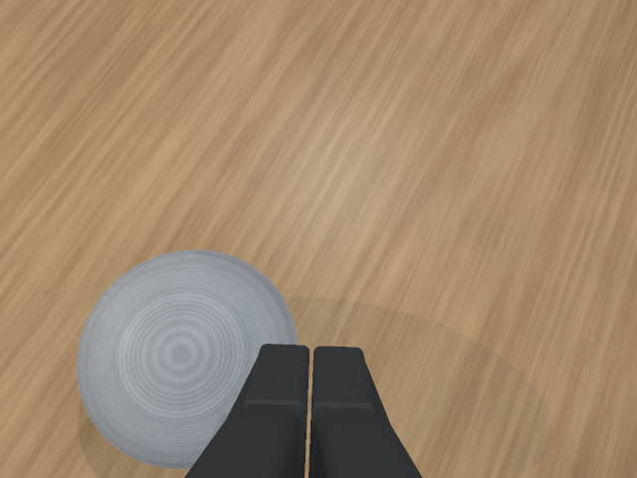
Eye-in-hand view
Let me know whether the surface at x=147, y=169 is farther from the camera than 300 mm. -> no
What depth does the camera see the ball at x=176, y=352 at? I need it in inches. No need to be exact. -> Looks like 4 in.
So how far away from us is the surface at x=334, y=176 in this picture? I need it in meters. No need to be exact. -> I'd estimate 0.20 m.
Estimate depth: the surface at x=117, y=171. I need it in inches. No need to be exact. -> The depth is 7 in.
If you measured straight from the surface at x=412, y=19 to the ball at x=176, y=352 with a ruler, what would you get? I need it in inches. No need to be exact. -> About 8 in.
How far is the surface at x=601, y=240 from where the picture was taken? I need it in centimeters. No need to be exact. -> Its depth is about 22 cm.
